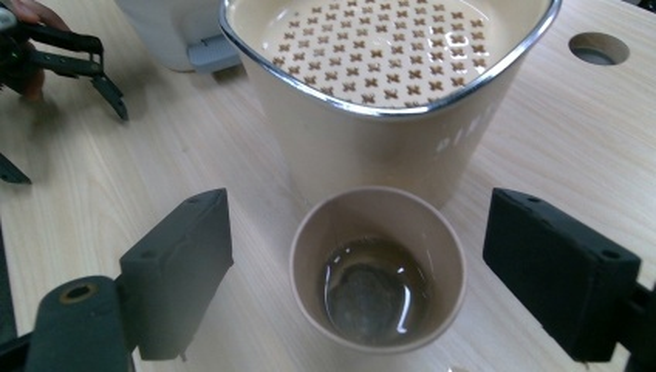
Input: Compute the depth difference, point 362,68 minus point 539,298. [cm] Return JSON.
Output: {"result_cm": 9.5}
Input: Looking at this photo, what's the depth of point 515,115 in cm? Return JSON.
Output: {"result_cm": 27.9}
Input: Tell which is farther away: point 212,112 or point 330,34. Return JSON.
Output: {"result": "point 212,112"}
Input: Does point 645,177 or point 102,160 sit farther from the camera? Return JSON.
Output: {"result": "point 102,160"}
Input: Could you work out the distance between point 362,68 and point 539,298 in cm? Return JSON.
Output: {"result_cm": 13.2}
